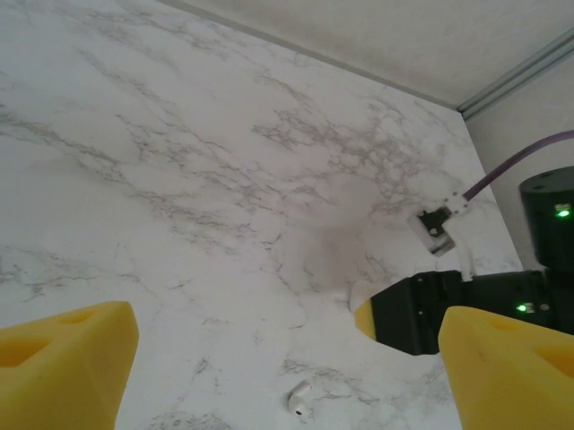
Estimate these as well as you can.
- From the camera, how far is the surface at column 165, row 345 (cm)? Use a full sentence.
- The camera is separated from the surface at column 165, row 345 by 29.1cm.
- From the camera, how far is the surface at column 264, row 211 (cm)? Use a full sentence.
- The camera is separated from the surface at column 264, row 211 by 39.8cm.
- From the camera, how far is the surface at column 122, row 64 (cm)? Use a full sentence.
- The camera is separated from the surface at column 122, row 64 by 37.5cm.
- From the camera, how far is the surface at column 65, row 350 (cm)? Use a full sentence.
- The camera is separated from the surface at column 65, row 350 by 6.9cm.
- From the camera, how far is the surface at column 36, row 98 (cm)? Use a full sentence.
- The camera is separated from the surface at column 36, row 98 by 31.3cm.
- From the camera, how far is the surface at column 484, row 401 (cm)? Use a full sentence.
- The camera is separated from the surface at column 484, row 401 by 7.7cm.
